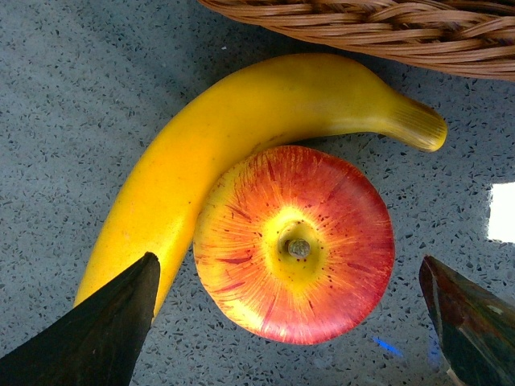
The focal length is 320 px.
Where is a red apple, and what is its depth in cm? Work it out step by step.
Pixel: (294, 248)
Opposite edges: (202, 212), (388, 279)
Span in pixels = √((388 - 202)² + (279 - 212)²) = 198 px
Actual span ≈ 6.3 cm
Distance = focal length · actual span / span in pixels = 320 · 6.3 / 198 = 10.2 cm
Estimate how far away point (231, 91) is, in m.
0.133
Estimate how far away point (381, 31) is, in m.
0.100
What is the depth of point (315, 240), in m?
0.104
